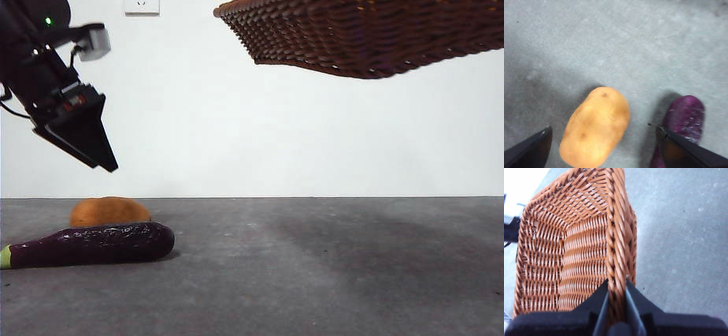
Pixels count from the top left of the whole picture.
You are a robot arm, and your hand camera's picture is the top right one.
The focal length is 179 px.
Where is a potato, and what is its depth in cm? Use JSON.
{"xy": [595, 128], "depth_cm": 17.5}
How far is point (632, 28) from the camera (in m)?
0.263
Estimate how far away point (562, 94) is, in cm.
24.2
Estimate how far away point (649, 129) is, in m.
0.226
